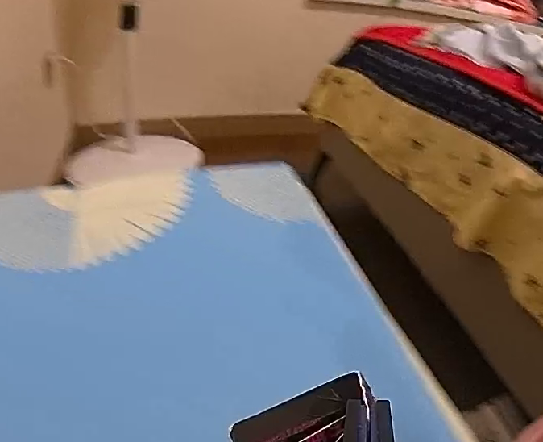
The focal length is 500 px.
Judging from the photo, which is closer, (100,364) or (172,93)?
(100,364)

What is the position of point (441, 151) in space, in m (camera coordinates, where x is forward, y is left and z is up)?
(0.711, -0.250, 0.109)

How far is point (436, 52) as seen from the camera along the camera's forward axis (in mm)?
796

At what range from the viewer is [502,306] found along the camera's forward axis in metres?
0.570

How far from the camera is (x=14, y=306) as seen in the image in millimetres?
373

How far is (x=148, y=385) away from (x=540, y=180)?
1.487ft

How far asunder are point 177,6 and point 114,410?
4.428 ft

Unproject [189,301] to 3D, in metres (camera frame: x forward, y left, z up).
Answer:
(0.387, 0.066, -0.062)

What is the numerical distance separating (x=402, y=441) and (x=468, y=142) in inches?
19.19

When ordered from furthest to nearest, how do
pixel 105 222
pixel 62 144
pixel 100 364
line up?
1. pixel 62 144
2. pixel 105 222
3. pixel 100 364

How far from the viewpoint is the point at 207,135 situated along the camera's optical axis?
1.608m

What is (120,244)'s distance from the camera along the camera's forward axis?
0.454 meters

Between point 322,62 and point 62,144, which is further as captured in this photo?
point 322,62

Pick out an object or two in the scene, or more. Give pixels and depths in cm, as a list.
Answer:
- dark pink-printed wrapper (289, 423): 14.2 cm
- table (86, 345): 34.1 cm

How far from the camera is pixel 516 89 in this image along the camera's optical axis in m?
0.605

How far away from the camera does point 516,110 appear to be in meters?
0.562

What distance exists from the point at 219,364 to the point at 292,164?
1.170 metres

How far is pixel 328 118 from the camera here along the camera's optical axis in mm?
1154
